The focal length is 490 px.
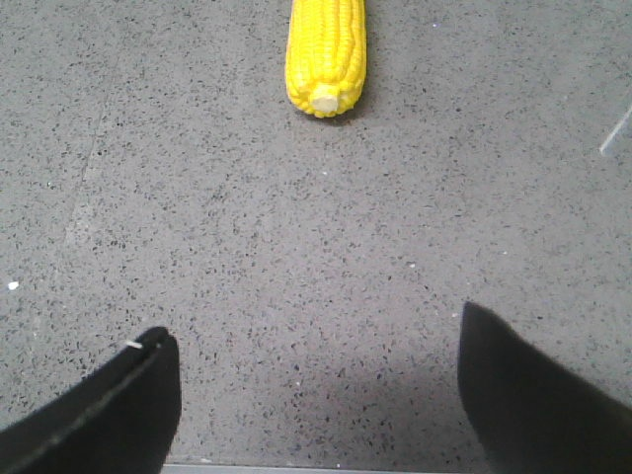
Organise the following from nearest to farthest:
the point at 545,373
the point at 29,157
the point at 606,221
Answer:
the point at 545,373, the point at 606,221, the point at 29,157

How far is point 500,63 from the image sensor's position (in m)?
0.346

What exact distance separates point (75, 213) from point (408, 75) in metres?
0.234

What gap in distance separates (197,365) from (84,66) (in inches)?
9.01

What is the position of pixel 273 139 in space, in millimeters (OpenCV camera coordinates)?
(-26, -56, 315)

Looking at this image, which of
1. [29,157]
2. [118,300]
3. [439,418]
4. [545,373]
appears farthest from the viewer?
[29,157]

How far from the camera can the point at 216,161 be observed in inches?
12.05

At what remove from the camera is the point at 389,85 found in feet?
1.104

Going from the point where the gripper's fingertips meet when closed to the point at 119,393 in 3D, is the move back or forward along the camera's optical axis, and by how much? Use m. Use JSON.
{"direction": "back", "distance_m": 0.031}

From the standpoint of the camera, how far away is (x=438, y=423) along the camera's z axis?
0.235 meters

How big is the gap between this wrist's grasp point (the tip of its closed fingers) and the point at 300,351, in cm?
13.8

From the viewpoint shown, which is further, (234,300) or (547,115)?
(547,115)

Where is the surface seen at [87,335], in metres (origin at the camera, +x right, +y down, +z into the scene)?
(-0.117, 0.057, 0.255)

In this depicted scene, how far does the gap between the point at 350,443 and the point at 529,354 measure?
160mm

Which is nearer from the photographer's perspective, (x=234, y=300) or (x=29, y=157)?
(x=234, y=300)

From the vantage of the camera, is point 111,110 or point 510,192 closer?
point 510,192

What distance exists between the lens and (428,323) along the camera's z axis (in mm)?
258

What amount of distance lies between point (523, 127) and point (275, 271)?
0.188m

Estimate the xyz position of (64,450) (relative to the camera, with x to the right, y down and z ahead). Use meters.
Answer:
(-0.034, 0.031, 0.068)

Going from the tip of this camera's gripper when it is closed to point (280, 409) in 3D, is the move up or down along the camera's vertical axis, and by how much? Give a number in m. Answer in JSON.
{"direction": "down", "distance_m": 0.057}

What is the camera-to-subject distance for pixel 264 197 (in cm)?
29.4

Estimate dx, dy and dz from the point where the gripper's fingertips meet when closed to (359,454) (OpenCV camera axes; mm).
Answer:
(19, 75, 112)

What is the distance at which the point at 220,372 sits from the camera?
0.806 feet

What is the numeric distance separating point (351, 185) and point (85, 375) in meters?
0.178

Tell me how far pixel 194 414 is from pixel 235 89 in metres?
0.209

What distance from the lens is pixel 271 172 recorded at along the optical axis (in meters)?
0.303

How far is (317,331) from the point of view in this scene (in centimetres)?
25.6
